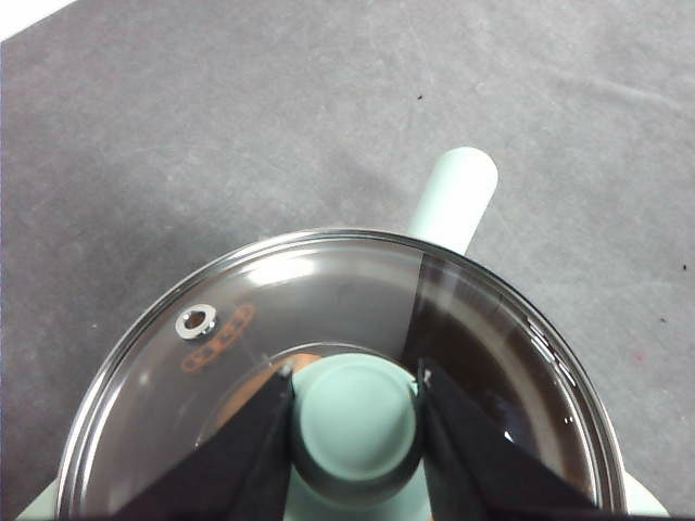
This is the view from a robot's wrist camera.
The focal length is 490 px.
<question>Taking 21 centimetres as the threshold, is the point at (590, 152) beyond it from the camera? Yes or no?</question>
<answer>Yes.</answer>
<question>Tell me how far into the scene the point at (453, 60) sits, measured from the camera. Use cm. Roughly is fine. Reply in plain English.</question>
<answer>44 centimetres or so.</answer>
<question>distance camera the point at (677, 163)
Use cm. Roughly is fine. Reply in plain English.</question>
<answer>It's roughly 41 centimetres from the lens.</answer>
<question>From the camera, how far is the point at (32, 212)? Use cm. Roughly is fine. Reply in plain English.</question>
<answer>Estimated at 33 centimetres.</answer>
